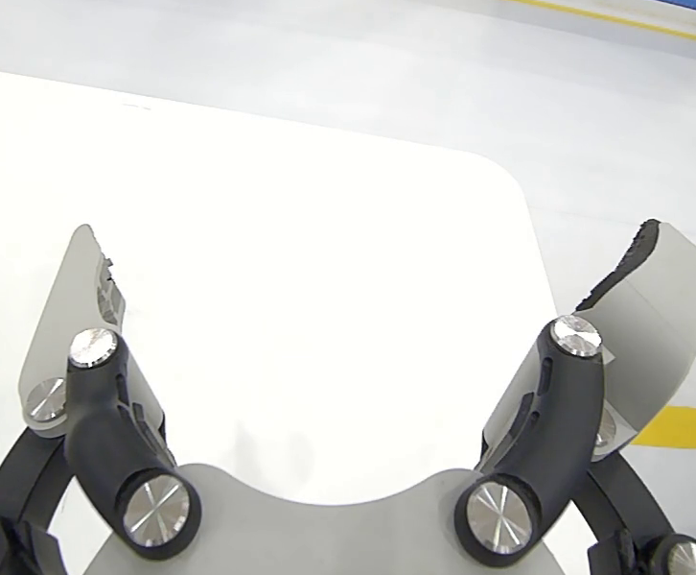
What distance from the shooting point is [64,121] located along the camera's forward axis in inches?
14.91

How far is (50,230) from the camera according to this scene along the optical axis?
0.319 m

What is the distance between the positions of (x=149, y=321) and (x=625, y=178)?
5.603 feet

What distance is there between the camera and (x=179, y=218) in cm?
34.3

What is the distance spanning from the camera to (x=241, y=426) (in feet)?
0.889

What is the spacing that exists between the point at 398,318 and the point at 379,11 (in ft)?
6.830

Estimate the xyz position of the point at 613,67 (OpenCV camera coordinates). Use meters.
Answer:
(1.245, -1.011, 2.029)

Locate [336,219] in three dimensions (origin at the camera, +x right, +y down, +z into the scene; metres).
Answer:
(-0.016, -0.050, 0.364)

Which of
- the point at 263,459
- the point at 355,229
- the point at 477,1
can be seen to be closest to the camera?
the point at 263,459

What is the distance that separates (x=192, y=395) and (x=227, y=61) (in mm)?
1591

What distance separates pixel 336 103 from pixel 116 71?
0.745m

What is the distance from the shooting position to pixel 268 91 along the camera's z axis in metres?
1.506

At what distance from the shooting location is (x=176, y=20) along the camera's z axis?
1672 millimetres

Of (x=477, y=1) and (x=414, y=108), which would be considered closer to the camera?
(x=414, y=108)

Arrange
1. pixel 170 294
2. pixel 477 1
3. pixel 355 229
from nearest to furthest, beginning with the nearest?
pixel 170 294, pixel 355 229, pixel 477 1

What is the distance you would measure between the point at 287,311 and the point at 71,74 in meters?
1.555

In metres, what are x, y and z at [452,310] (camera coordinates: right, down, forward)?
(0.068, 0.019, 0.333)

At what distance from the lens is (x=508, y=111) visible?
1670mm

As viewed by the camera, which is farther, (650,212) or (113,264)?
(650,212)

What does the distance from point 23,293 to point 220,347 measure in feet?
0.428

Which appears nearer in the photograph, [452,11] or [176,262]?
[176,262]

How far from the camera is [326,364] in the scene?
0.298 metres

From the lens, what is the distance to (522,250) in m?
0.372
